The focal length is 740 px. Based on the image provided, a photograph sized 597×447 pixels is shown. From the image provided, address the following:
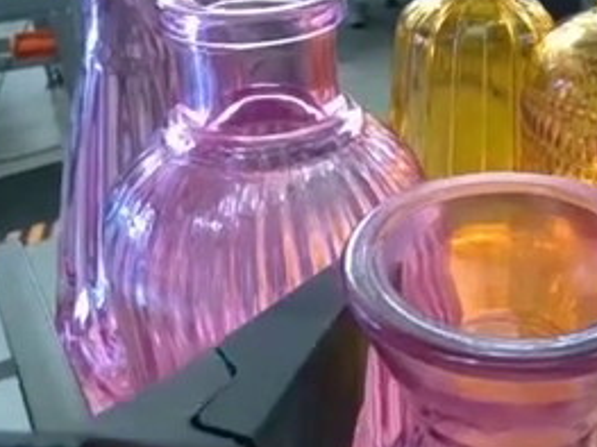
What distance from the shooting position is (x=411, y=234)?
0.094 m

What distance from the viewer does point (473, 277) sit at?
0.327ft

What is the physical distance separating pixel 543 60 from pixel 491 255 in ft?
0.345

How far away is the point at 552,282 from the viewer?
9.6 centimetres

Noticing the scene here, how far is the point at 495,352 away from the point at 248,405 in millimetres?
24

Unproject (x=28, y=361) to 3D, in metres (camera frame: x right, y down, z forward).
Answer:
(-0.067, 0.035, 0.208)

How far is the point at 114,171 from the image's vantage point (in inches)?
7.10

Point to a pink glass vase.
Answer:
(500, 361)

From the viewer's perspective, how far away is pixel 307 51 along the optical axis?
0.117 metres

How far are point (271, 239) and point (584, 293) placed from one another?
5.2cm

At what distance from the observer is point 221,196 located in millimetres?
124

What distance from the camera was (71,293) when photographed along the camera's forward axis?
0.201m

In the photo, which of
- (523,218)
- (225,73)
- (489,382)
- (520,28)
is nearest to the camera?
(489,382)

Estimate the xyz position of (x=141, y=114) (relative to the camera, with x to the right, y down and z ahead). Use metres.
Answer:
(-0.034, -0.025, 0.176)

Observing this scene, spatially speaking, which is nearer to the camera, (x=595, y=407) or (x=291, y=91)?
(x=595, y=407)

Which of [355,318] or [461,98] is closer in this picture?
[355,318]

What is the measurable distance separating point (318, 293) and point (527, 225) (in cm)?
2.9

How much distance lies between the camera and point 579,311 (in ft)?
0.303
